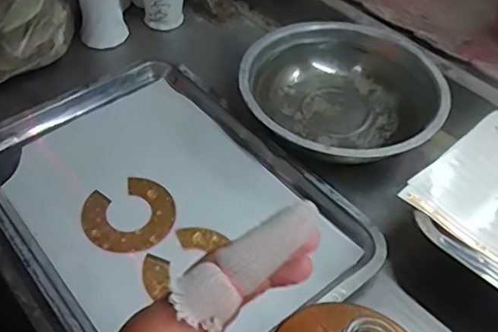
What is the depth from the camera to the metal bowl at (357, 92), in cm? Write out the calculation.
Opposite edges: (238, 88), (451, 98)
Actual size parallel to the image plane ≈ 21.9 cm
Apparent size = √((451 − 238)² + (98 − 88)²) = 213 px
Focal length ≈ 560 px
Depth = focal length × actual size / apparent size = 560 × 21.9 / 213 = 57.6 cm
